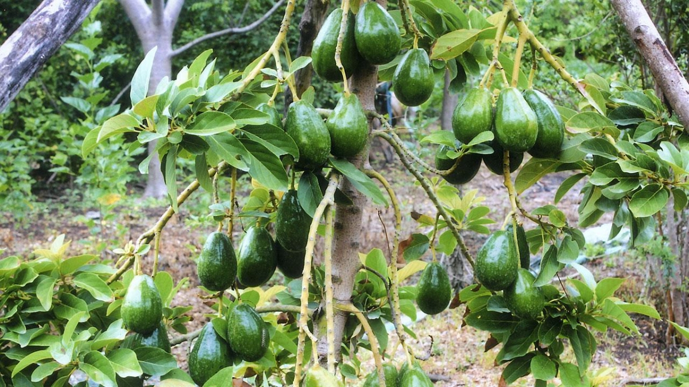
A ruler laid along the avocado cluster @ (507, 129) would read about 0.19 meters.
At full length, the green avocado @ (331, 45) measures close to 0.12 meters.
The real width of the green avocado @ (331, 45) is roughly 0.07 meters.
